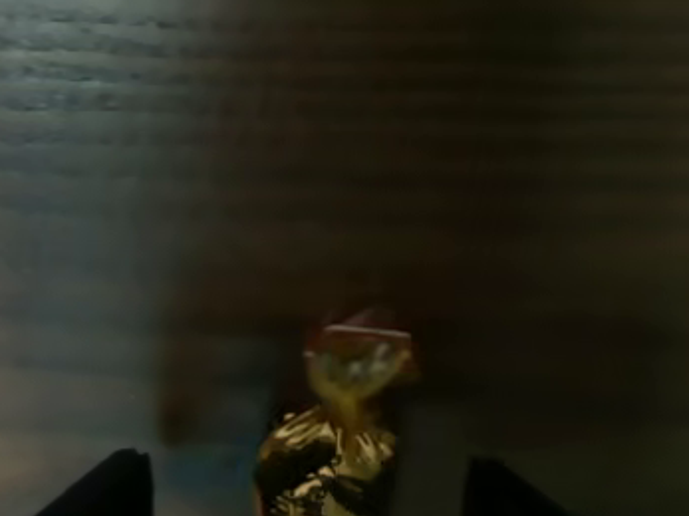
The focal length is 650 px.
Estimate the distance from the camera to the gold-wrapped candy @ (326,455). Around 0.088 m
Need to align with the gold-wrapped candy @ (326,455): what's my horizontal and vertical correction? Right by 0.001 m, then up by 0.008 m
